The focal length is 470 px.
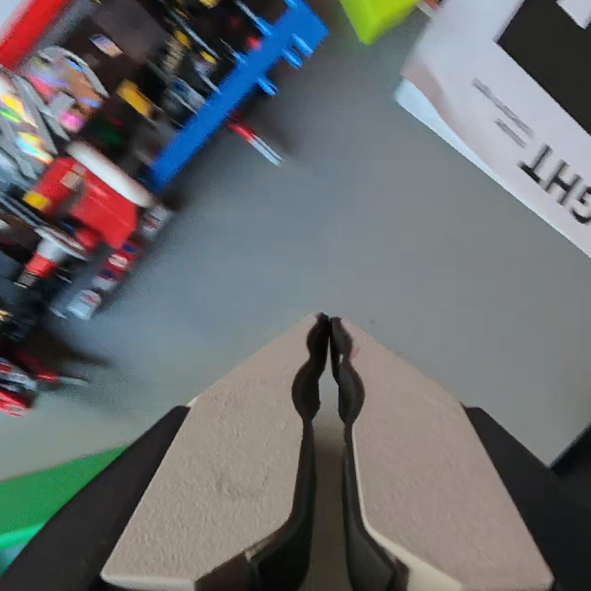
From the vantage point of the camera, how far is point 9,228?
21.9cm

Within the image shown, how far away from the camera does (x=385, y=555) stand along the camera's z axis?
0.063m

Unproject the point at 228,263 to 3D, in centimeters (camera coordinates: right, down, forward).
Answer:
(-3.6, -1.3, 27.0)

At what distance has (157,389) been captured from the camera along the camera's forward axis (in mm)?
271

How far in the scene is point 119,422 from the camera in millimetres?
270

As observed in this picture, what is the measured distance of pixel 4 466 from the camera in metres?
0.264

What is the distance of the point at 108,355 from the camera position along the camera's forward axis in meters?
0.267

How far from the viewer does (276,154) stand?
0.268 meters

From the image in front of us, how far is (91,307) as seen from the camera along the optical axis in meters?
0.246

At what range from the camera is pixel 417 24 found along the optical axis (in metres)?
0.271

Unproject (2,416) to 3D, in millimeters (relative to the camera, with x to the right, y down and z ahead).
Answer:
(-158, 70, 263)
